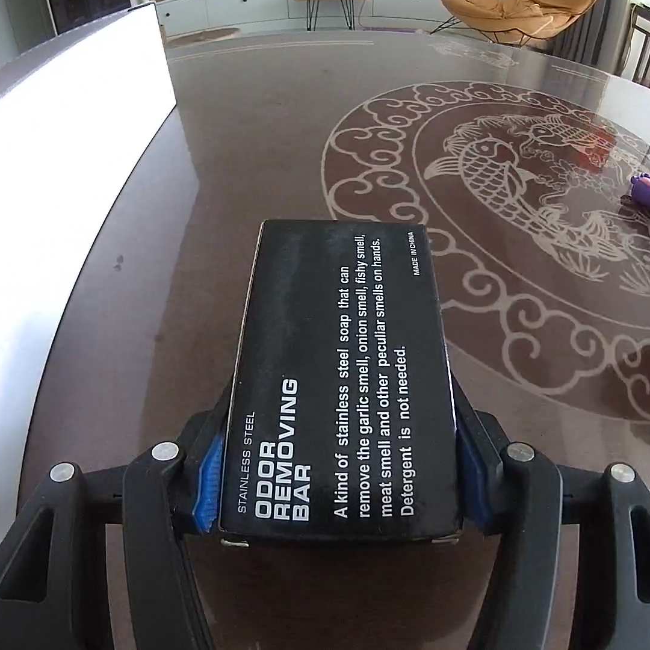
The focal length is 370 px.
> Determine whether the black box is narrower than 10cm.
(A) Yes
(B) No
(A) Yes
